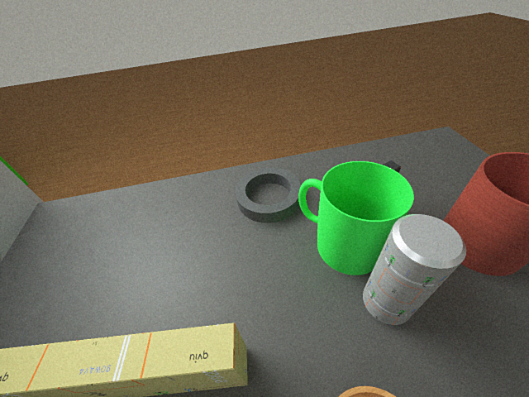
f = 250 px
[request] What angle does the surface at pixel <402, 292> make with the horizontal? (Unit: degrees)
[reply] 90
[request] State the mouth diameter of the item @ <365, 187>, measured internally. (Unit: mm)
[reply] 91
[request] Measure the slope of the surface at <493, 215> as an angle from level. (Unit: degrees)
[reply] 90
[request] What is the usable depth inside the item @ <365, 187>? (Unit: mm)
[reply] 109
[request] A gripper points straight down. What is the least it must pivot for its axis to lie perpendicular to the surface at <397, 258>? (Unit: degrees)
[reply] 90
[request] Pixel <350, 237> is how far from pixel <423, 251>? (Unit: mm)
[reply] 82
